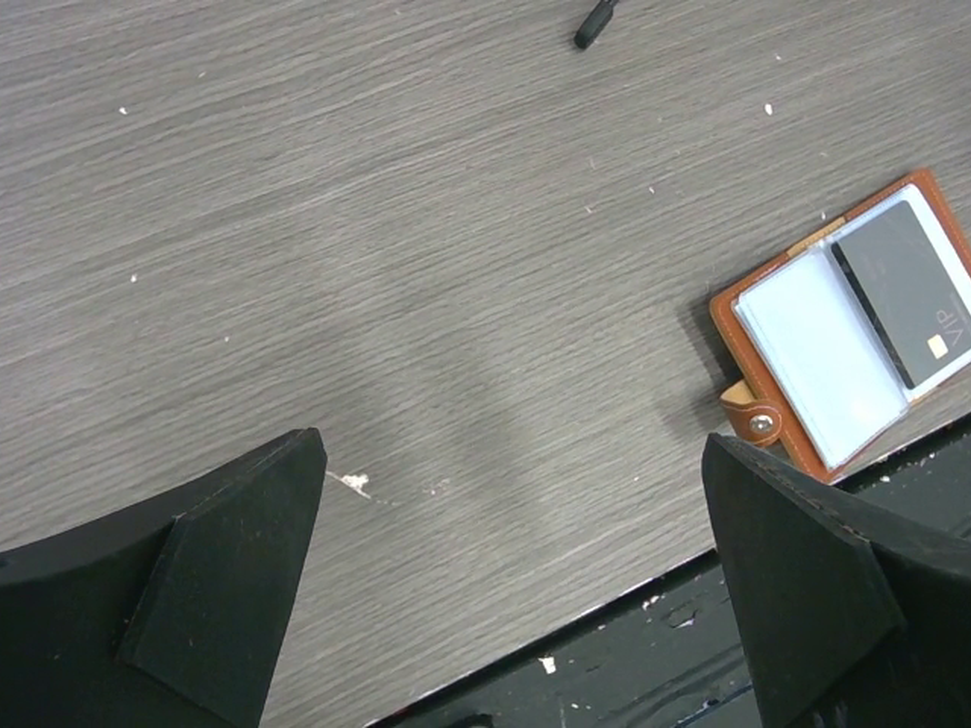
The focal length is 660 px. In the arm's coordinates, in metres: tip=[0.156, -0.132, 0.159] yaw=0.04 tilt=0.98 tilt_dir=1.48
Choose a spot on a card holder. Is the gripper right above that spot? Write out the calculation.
Card holder: pixel (766, 423)
Going straight down, the gripper lands at: (452, 436)
Offset right in the image ≈ 0.136 m
Offset up in the image ≈ 0.005 m
Image right, in the arm's axes = (cos(yaw), sin(yaw)) = (cos(0.04), sin(0.04)) = (0.999, 0.040)
Image up, in the arm's axes = (-sin(yaw), cos(yaw)) = (-0.040, 0.999)
Move = offset right · image right + offset up · image up = 0.136 · (0.999, 0.040) + 0.005 · (-0.040, 0.999) = (0.136, 0.010) m
New position = tip + move = (0.156, -0.132) + (0.136, 0.010) = (0.292, -0.122) m
Distance to move = √(0.136² + 0.010²) = 0.136 m
Lined up (within 0.02 m)? 0.136 ≥ 0.02, so no
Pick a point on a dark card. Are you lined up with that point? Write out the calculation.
Dark card: pixel (886, 257)
Going straight down, the gripper lands at: (452, 436)
Offset right in the image ≈ 0.219 m
Offset up in the image ≈ 0.089 m
Image right, in the arm's axes = (cos(yaw), sin(yaw)) = (cos(0.04), sin(0.04)) = (0.999, 0.040)
Image up, in the arm's axes = (-sin(yaw), cos(yaw)) = (-0.040, 0.999)
Move = offset right · image right + offset up · image up = 0.219 · (0.999, 0.040) + 0.089 · (-0.040, 0.999) = (0.215, 0.098) m
New position = tip + move = (0.156, -0.132) + (0.215, 0.098) = (0.371, -0.034) m
Distance to move = √(0.215² + 0.098²) = 0.236 m
Lined up (within 0.02 m)? 0.236 ≥ 0.02, so no
